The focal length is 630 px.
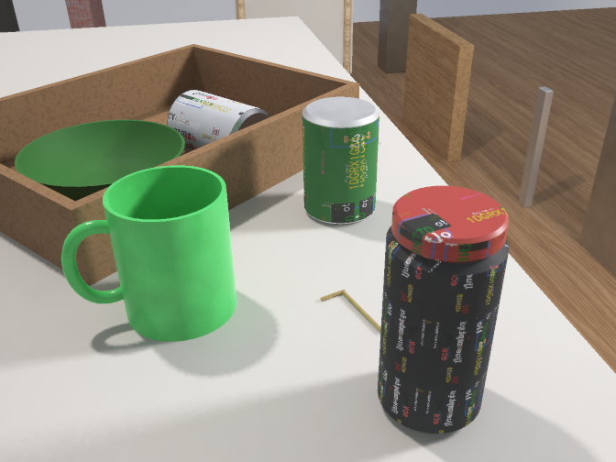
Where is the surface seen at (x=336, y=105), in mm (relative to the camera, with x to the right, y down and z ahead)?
(28, -120, 604)

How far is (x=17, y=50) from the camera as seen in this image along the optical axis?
1186 millimetres

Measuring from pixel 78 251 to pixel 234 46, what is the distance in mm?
766

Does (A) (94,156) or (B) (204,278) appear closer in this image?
(B) (204,278)

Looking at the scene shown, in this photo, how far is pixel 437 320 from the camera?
34.7 centimetres

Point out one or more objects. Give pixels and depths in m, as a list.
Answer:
- jar (440, 305): 0.342 m
- hex key (354, 303): 0.514 m
- can (340, 159): 0.585 m
- bowl (97, 154): 0.738 m

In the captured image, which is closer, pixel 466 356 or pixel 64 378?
pixel 466 356

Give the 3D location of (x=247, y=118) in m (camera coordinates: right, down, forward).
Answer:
(-0.065, -0.122, 0.686)

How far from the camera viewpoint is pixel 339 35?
2290 mm

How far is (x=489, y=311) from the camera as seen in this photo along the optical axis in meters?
0.354

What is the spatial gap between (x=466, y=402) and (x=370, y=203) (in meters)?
0.278

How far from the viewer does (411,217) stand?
1.127ft

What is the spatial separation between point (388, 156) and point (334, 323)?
0.323 meters

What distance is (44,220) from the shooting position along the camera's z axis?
54.9 centimetres

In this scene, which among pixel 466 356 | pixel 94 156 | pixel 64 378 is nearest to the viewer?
pixel 466 356

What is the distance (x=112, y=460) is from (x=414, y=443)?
188 mm

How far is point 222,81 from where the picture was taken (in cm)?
91.2

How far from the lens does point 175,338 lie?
1.579 ft
